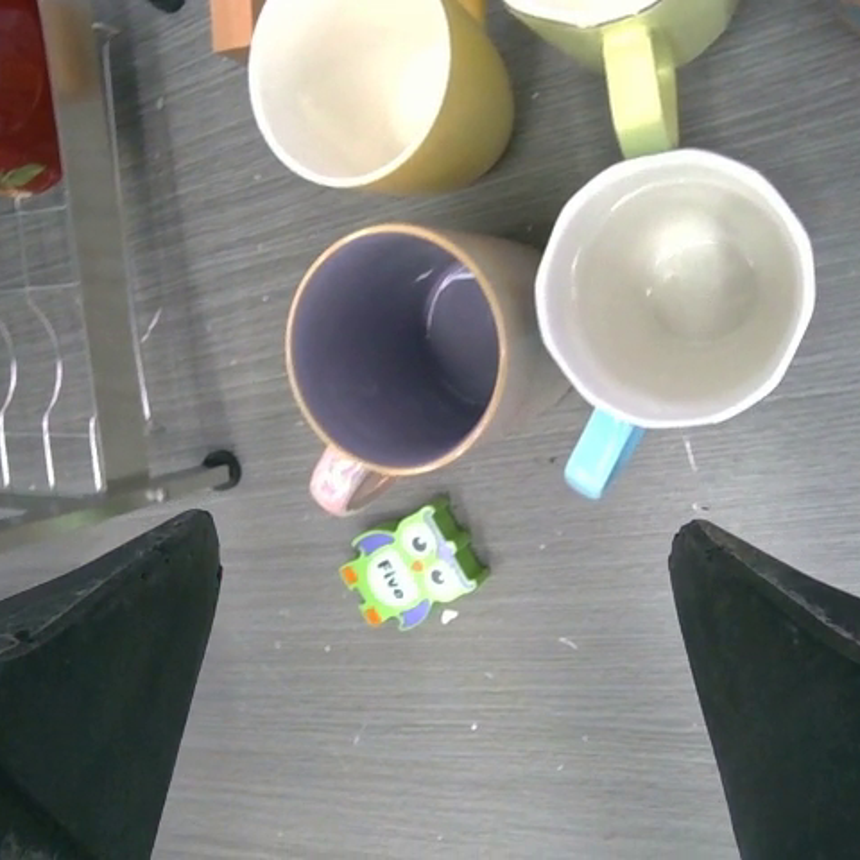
Measured along the approach axis, the fingertips are short of the light blue mug at x=676, y=276 by 0.168 m.
With the gripper as reference, the purple-lined mug at x=421, y=368 sits to the left.
In this image, the light blue mug at x=676, y=276 sits on the gripper's right.
Compared with the fingertips, the yellow mug at x=380, y=79 sits off to the side by 0.029 m to the left.
